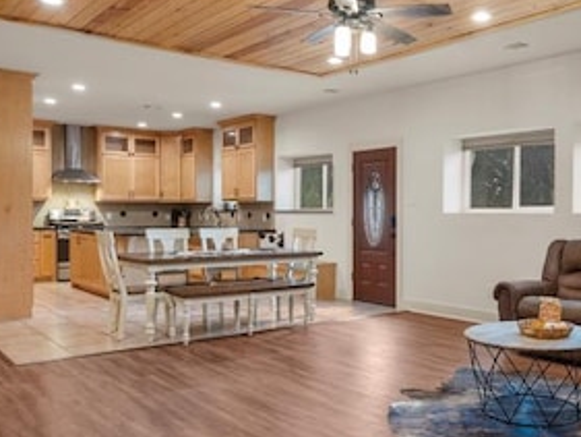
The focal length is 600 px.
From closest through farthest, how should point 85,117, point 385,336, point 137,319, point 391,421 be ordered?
1. point 391,421
2. point 385,336
3. point 137,319
4. point 85,117

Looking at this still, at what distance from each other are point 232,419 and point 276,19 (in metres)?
2.85

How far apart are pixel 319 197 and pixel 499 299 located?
4.53m

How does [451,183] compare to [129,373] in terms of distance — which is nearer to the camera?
[129,373]

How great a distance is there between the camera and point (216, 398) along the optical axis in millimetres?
4005

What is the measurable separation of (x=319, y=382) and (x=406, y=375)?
631 millimetres

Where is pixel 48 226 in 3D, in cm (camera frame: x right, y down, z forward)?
(-392, 12, 1097)

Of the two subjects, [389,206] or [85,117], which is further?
[85,117]

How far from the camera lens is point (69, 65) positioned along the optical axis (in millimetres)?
6479

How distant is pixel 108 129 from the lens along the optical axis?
36.8ft

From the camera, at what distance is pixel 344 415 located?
3.56 metres

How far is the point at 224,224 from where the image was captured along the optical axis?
1063 cm

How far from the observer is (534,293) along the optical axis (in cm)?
473

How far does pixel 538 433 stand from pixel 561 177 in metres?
3.01

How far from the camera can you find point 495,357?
167 inches

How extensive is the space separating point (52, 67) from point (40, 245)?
469 cm

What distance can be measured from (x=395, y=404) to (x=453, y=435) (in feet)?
1.97

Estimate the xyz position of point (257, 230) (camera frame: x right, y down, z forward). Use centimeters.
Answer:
(-46, 19, 1001)

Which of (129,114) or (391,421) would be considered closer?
(391,421)

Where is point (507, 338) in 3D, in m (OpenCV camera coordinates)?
(1.24, 0.69, 3.25)

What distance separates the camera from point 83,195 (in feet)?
37.2

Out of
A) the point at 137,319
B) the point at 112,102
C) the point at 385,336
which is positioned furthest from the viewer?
the point at 112,102

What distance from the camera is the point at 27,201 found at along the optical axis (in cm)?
708
